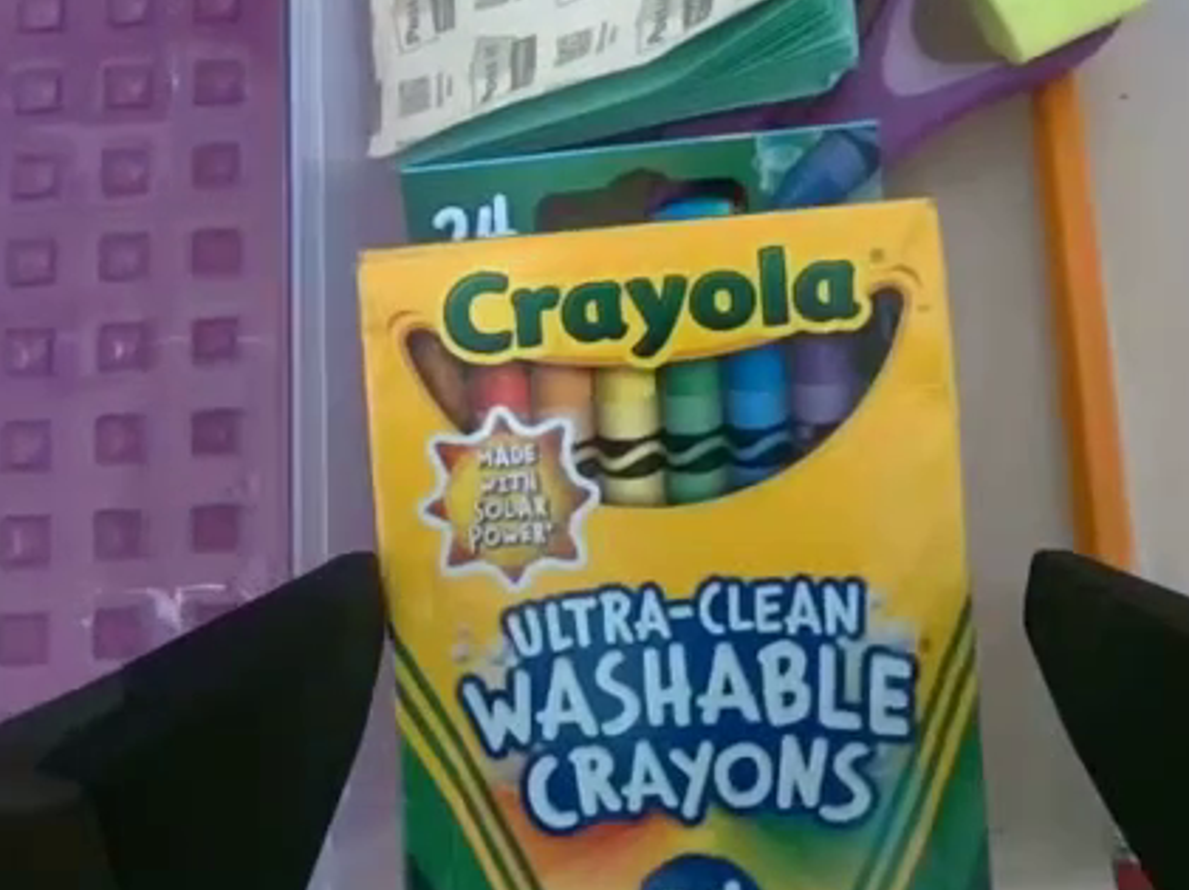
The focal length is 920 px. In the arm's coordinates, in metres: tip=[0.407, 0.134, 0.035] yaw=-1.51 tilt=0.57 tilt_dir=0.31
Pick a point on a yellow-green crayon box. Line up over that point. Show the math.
Yellow-green crayon box: at (687, 685)
Going straight down, the gripper lands at: (713, 599)
Offset right in the picture ≈ -0.003 m
Offset up in the picture ≈ -0.010 m
Picture right, in the arm's axes = (cos(yaw), sin(yaw)) = (cos(-1.51), sin(-1.51)) = (0.061, -0.998)
Picture up, in the arm's axes = (-sin(yaw), cos(yaw)) = (0.998, 0.061)
Move = offset right × picture right + offset up × picture up = -0.003 × (0.061, -0.998) + (-0.010) × (0.998, 0.061) = (-0.010, 0.002) m
Goal = tip + move = (0.407, 0.134) + (-0.010, 0.002) = (0.397, 0.136) m
Distance to move = √((-0.010)² + 0.002²) = 0.010 m
Already lined up (within 0.02 m)? 0.010 < 0.02, so yes
